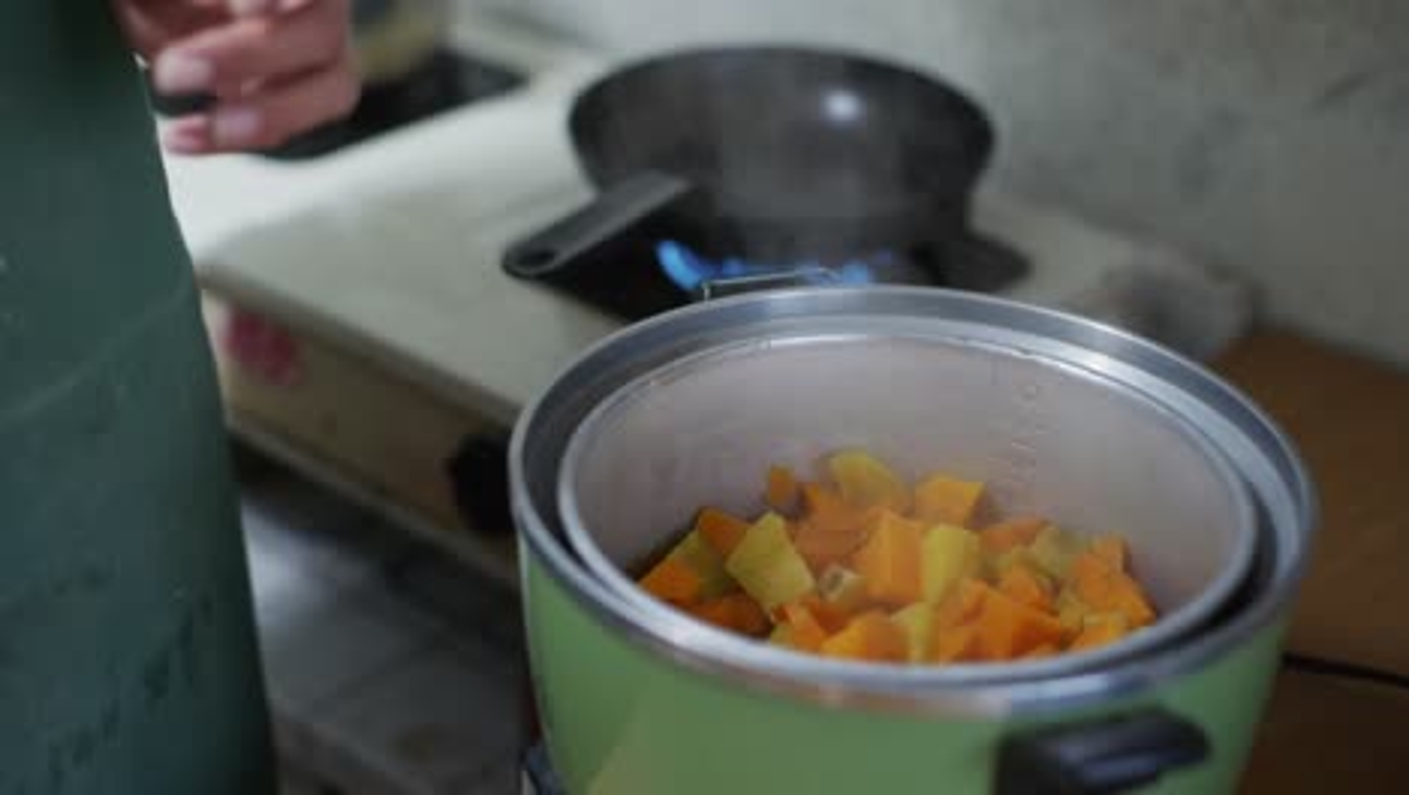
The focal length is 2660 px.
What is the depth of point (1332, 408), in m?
1.206
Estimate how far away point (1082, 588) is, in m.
0.873
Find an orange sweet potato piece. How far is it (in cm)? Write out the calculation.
Pixel: (892, 561)
Edges: (889, 513), (895, 606)
Apparent size = sqrt((895 - 889)^2 + (606 - 513)^2) = 93 px
Physical size ≈ 3.0 cm
Distance = focal length * physical size / apparent size = 2660 * 3.0 / 93 = 85.8 cm
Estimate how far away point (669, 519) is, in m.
0.905
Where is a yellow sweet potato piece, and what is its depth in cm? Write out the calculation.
Pixel: (769, 564)
Edges: (754, 525), (784, 600)
Apparent size = sqrt((784 - 754)^2 + (600 - 525)^2) = 81 px
Physical size ≈ 2.7 cm
Distance = focal length * physical size / apparent size = 2660 * 2.7 / 81 = 88.7 cm
